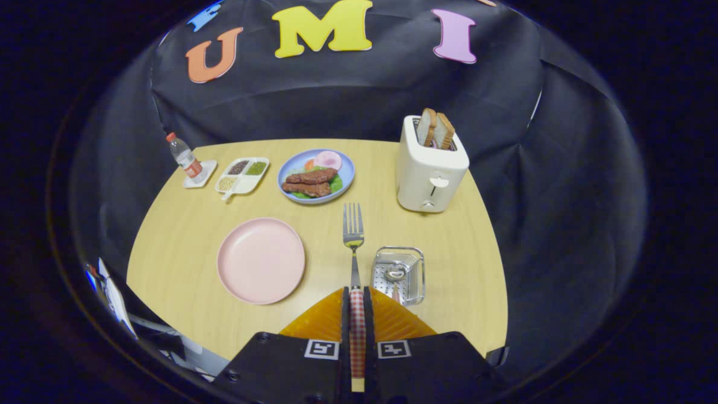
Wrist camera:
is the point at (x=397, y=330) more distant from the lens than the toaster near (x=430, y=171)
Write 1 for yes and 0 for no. 0
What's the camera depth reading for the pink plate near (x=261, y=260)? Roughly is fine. The pink plate near (x=261, y=260) sits about 35 centimetres away.
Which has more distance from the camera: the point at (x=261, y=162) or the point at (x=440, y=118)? The more distant is the point at (x=261, y=162).
